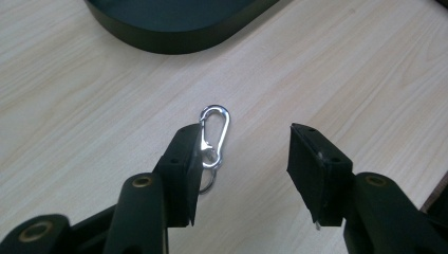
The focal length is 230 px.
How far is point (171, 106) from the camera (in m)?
0.17
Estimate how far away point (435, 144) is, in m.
0.19
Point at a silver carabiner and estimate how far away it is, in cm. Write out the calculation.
Position in the image: (213, 155)
Edges: (215, 105), (215, 179)
Size in the image = 179 - 105 = 74 px
Real size ~ 5.5 cm
Depth = focal length * real size / size in the image = 230 * 5.5 / 74 = 17.1 cm
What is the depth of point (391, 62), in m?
0.21
